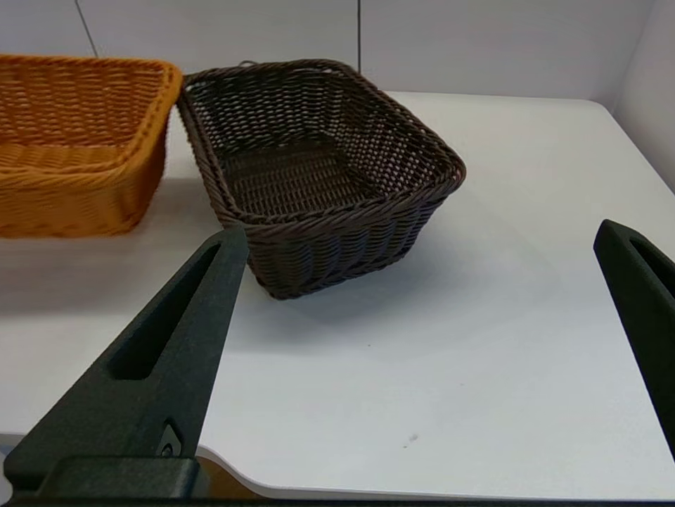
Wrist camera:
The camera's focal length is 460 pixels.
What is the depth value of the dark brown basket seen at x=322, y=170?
I'd estimate 53.4 cm.
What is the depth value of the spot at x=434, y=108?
I'd estimate 68.2 cm.
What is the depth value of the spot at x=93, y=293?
I'd estimate 39.4 cm.
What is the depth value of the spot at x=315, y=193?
I'd estimate 49.4 cm.
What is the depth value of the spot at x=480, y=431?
I'd estimate 27.8 cm.
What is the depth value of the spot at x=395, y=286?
I'd estimate 38.5 cm.
